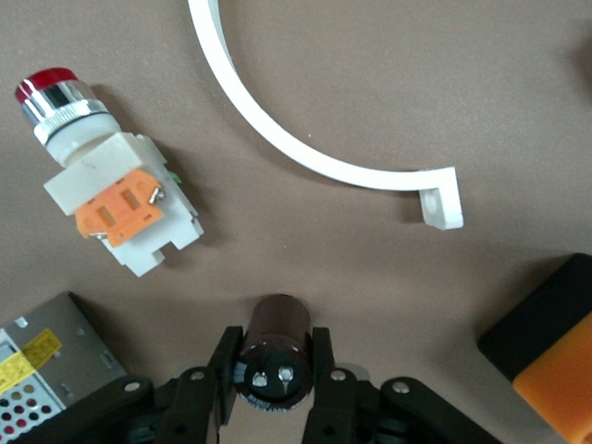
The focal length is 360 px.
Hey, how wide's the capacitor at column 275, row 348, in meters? 0.026m
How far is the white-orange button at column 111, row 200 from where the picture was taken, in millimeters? 131mm
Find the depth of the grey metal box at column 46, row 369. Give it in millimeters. 138mm
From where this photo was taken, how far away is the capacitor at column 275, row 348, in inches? 4.9in
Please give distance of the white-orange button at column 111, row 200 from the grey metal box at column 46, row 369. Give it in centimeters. 7.2cm
